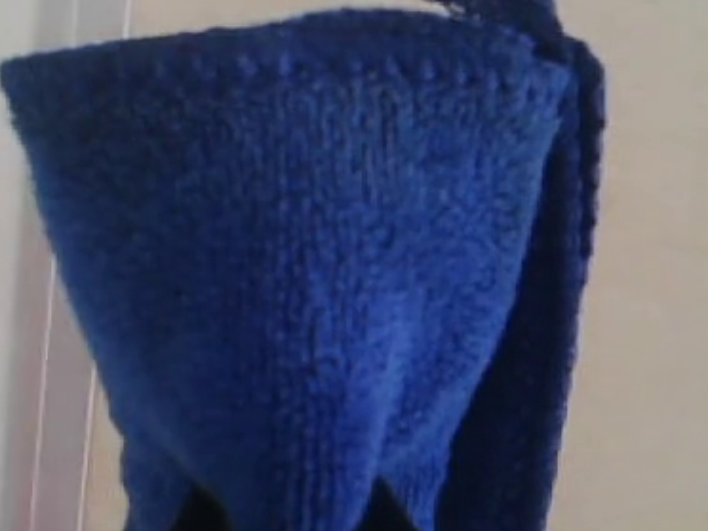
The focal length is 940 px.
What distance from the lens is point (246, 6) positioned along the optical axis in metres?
0.185

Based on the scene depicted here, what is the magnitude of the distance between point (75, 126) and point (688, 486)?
0.600 ft

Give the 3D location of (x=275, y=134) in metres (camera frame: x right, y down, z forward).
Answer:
(-0.008, -0.014, 0.097)

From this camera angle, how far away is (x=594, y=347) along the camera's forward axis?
0.217m

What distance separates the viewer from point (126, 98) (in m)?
0.097

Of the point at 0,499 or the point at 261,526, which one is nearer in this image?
the point at 261,526

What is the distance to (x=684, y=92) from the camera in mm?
210

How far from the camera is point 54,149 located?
102 millimetres

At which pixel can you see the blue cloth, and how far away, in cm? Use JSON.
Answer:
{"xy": [295, 254], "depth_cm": 9.6}

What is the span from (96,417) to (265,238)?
112mm

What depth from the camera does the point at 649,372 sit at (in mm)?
222

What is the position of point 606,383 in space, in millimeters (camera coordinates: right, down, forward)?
(58, 27, 220)

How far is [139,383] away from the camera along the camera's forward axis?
10.5cm

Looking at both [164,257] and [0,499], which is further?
[0,499]

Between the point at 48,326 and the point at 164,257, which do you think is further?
the point at 48,326

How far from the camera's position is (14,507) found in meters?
0.192

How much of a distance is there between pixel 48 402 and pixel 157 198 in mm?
106

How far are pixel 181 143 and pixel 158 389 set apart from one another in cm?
2.8
